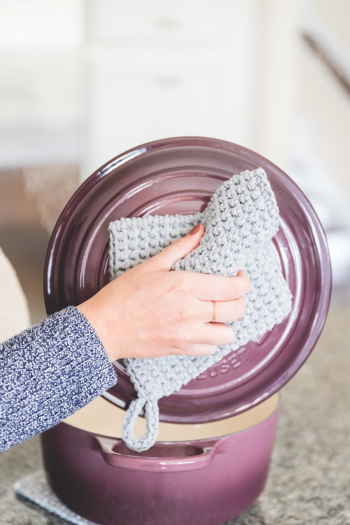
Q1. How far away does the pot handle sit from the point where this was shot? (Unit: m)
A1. 0.678 metres.

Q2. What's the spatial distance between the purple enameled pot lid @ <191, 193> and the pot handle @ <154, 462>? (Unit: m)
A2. 0.266 metres.

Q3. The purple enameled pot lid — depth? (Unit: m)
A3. 0.730 metres.

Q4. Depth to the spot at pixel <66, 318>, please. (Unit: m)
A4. 0.652 metres.

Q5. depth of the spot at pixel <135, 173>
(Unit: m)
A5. 0.720 metres.

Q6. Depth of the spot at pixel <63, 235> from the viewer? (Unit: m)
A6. 0.728 metres.

